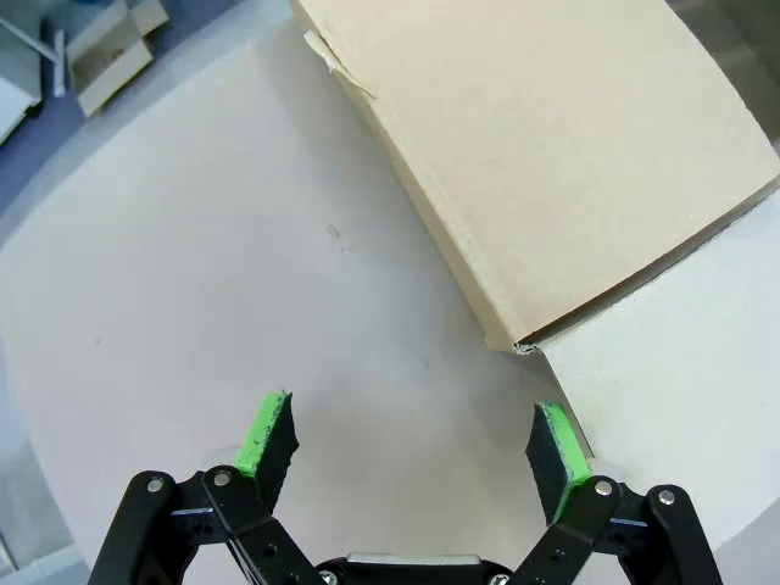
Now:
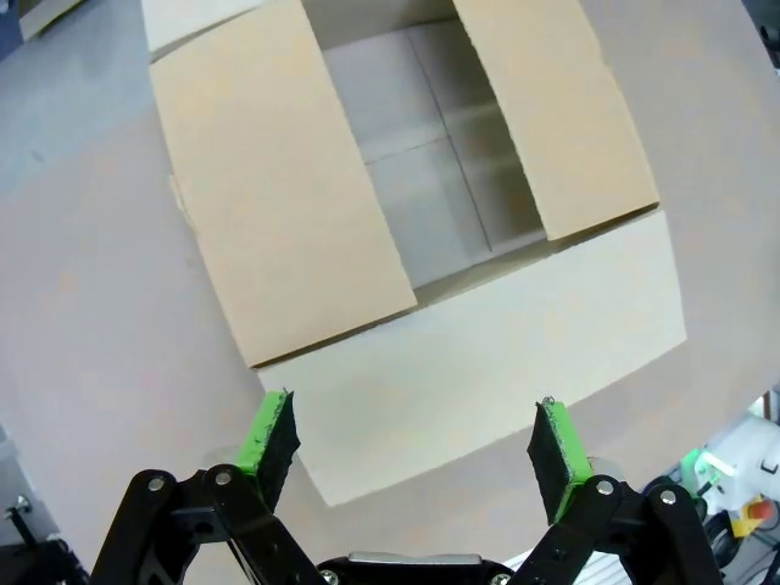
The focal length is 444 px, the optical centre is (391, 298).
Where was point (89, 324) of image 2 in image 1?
[170, 350]
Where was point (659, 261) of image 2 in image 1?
out of view
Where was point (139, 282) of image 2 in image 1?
[249, 270]
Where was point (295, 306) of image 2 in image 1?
[599, 191]
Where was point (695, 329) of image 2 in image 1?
out of view
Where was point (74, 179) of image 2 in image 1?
[143, 148]
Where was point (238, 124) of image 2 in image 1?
out of view
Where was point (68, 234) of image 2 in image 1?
[136, 222]
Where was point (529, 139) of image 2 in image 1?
out of view
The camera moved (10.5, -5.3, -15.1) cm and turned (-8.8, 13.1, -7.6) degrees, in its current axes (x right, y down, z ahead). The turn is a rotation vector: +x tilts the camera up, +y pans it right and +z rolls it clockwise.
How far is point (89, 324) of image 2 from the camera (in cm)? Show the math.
Same point in image 1: (170, 350)
Lens distortion: too large to triangulate
Depth ≈ 37.1 cm
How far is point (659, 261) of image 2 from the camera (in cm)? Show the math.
Same point in image 1: out of view, so can't triangulate
Depth ≈ 31.7 cm
